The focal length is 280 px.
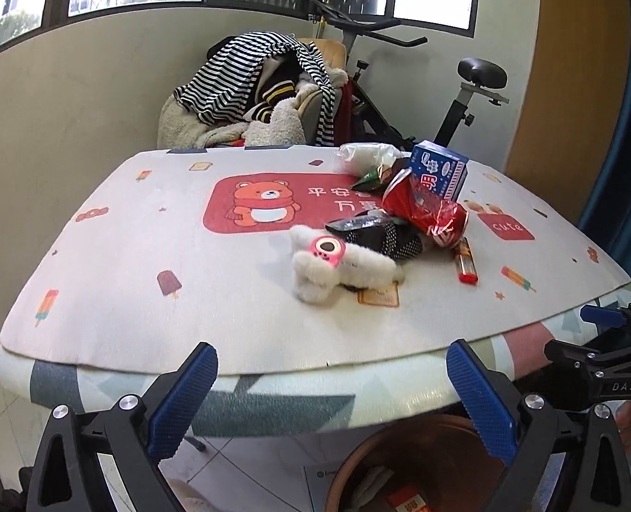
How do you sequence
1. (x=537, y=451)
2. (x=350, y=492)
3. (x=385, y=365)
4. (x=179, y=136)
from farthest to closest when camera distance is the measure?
(x=179, y=136) > (x=350, y=492) > (x=385, y=365) > (x=537, y=451)

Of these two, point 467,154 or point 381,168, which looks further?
point 467,154

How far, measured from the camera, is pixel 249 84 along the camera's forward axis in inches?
30.07

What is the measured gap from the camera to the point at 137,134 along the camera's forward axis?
0.85 meters

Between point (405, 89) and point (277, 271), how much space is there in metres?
1.36

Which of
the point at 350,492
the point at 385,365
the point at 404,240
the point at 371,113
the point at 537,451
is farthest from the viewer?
the point at 371,113

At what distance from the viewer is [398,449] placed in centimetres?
37.1

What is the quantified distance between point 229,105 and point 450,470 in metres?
1.10

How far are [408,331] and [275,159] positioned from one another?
425mm

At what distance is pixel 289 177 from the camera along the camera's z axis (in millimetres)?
458

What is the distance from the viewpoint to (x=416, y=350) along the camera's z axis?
208 mm

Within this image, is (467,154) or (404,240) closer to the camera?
(404,240)

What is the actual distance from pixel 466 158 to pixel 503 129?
103.4 cm

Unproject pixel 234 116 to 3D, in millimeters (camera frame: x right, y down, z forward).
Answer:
(-274, -461, 834)

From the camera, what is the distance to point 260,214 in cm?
35.8

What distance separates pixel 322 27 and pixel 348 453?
191.5cm

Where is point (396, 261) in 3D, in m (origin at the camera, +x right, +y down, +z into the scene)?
(0.086, 0.006, 0.295)

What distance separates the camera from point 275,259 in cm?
28.8

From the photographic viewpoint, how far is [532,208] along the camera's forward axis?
466 mm

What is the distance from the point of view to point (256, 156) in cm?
53.9

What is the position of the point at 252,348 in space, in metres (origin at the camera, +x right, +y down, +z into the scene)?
(-0.048, 0.070, 0.204)

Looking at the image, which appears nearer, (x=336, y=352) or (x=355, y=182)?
(x=336, y=352)

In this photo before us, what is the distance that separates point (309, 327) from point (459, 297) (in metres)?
0.15
